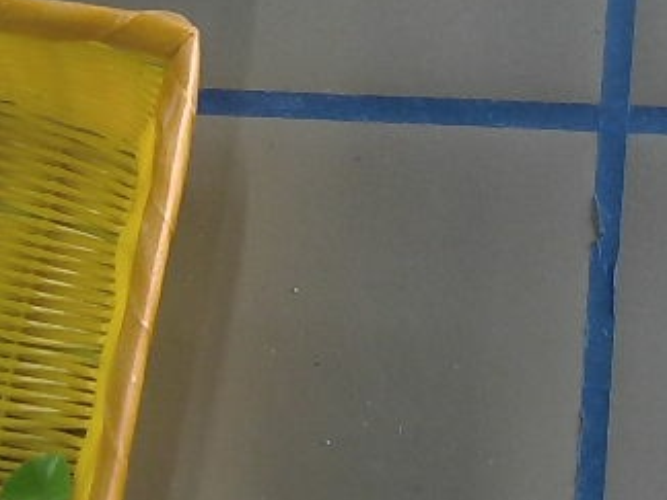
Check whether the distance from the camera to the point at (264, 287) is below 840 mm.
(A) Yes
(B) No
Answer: (A)
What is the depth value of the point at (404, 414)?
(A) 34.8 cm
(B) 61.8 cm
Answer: (A)
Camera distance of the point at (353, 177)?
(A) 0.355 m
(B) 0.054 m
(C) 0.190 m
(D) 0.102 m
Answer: (A)
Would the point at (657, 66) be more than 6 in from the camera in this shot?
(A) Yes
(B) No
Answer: (A)
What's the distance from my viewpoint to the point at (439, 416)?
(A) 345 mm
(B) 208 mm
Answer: (A)
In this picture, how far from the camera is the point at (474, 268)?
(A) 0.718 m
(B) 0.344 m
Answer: (B)
